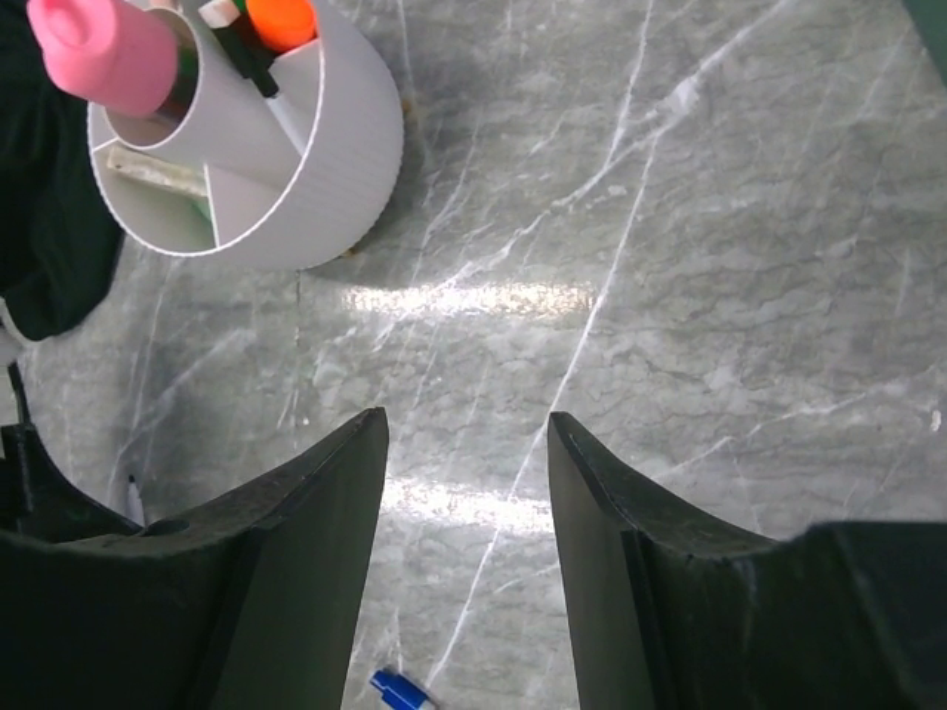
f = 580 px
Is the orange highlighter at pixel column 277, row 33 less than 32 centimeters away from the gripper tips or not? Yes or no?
Yes.
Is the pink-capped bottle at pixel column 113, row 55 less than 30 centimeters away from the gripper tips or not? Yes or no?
Yes.
